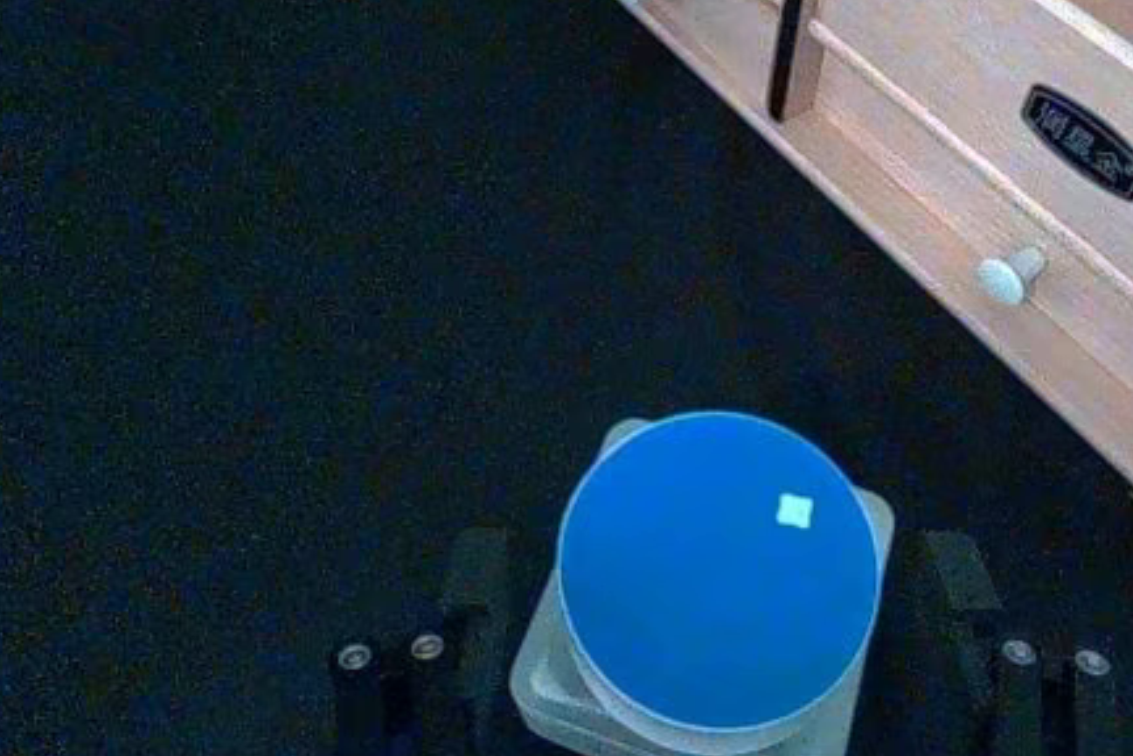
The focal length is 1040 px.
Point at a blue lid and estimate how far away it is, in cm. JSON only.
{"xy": [717, 560], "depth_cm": 17.1}
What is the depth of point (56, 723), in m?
0.20
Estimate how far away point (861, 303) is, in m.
0.27
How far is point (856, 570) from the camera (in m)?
0.17
